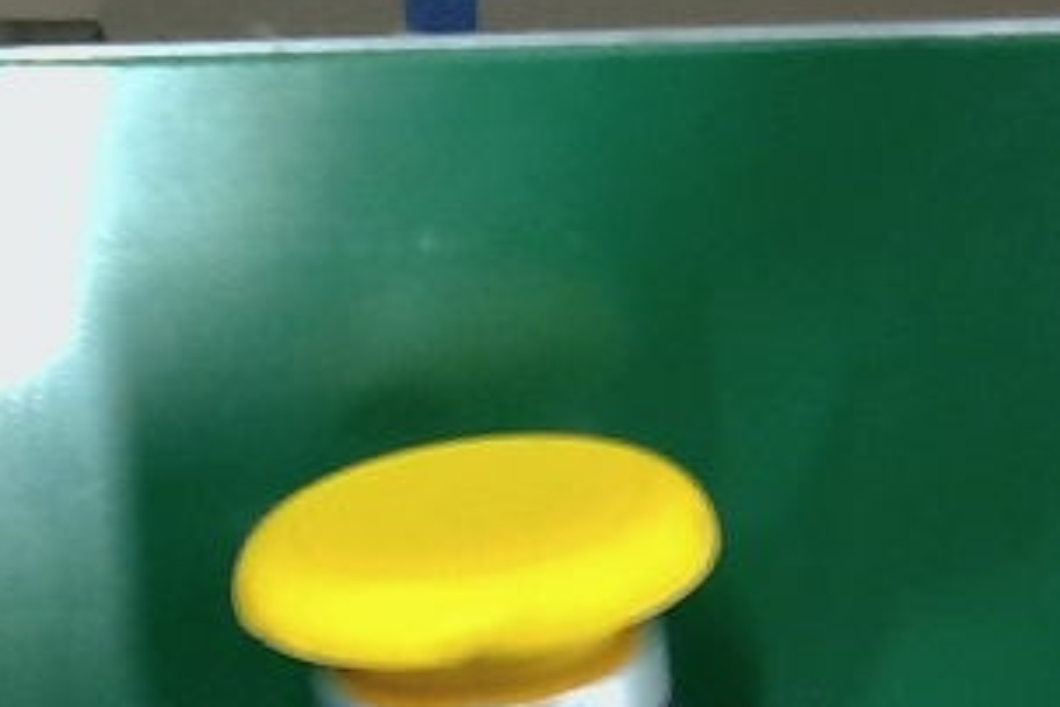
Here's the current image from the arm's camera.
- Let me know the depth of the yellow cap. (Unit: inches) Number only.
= 5.1
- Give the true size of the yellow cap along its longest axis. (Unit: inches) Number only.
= 1.6
